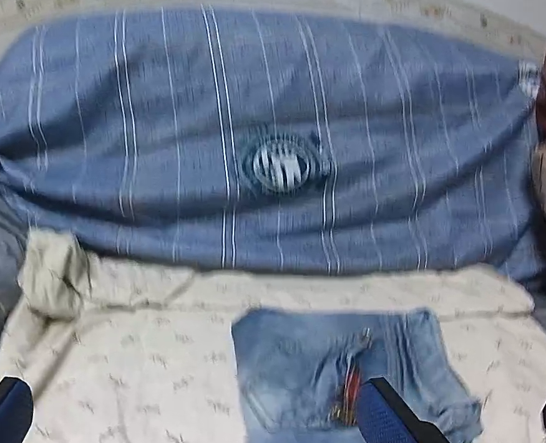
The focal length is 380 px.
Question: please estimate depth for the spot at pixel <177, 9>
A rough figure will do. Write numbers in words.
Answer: sixty-two centimetres

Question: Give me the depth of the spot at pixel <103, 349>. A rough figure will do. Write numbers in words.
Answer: forty-two centimetres

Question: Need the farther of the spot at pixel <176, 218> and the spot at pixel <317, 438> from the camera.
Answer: the spot at pixel <176, 218>

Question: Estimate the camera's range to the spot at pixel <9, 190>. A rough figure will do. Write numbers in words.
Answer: fifty-two centimetres

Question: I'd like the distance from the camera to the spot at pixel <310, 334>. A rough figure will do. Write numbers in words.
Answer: thirty-nine centimetres

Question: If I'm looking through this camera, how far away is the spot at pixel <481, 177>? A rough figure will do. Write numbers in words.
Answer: sixty-five centimetres

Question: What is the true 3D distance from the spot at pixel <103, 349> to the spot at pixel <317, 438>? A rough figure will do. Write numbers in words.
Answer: twenty-nine centimetres

